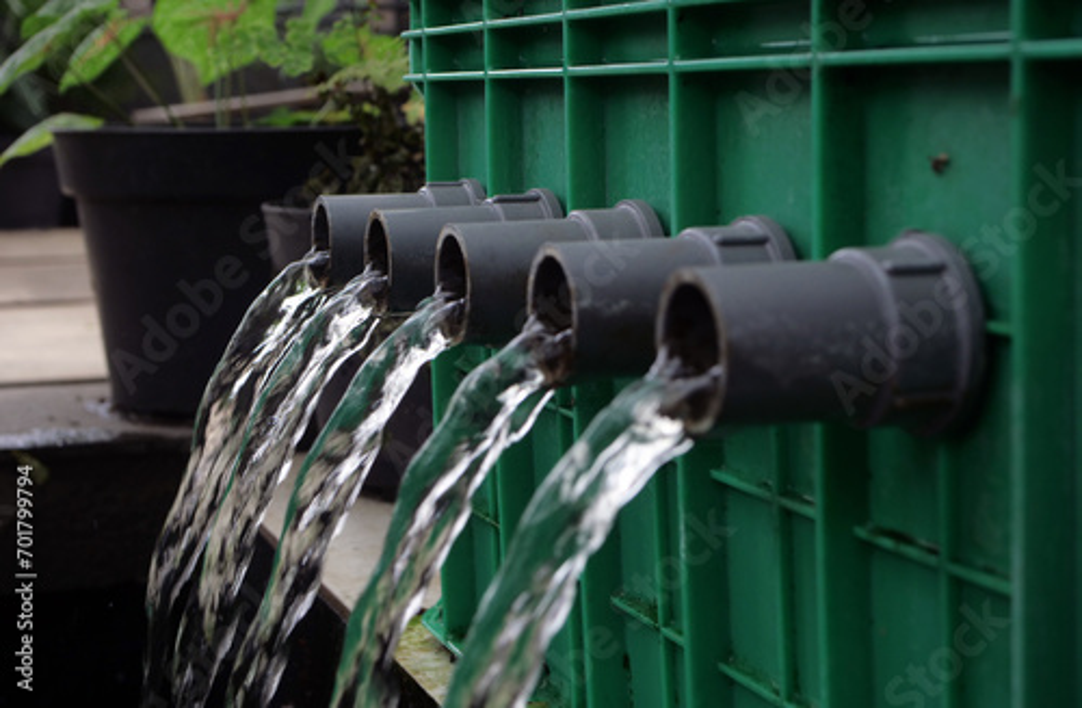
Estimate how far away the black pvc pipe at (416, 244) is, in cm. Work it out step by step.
Opposite edges: (364, 241), (562, 213)
Actual size ≈ 8.5 cm
Apparent size = sqrt((562 - 364)^2 + (241 - 213)^2) = 200 px
Focal length ≈ 2510 px
Depth = focal length * actual size / apparent size = 2510 * 8.5 / 200 = 106.7 cm
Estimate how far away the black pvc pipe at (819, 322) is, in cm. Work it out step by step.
Opposite edges: (655, 334), (984, 334)
Actual size ≈ 10.7 cm
Apparent size = 984 - 655 = 329 px
Depth = focal length * actual size / apparent size = 2510 * 10.7 / 329 = 81.6 cm
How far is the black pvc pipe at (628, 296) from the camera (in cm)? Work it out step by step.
Opposite edges: (527, 297), (795, 258)
Actual size ≈ 9.8 cm
Apparent size = sqrt((795 - 527)^2 + (297 - 258)^2) = 271 px
Depth = focal length * actual size / apparent size = 2510 * 9.8 / 271 = 90.8 cm
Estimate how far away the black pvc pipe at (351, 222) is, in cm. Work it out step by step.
Opposite edges: (313, 276), (474, 179)
Actual size ≈ 8.6 cm
Apparent size = sqrt((474 - 313)^2 + (276 - 179)^2) = 188 px
Depth = focal length * actual size / apparent size = 2510 * 8.6 / 188 = 114.8 cm
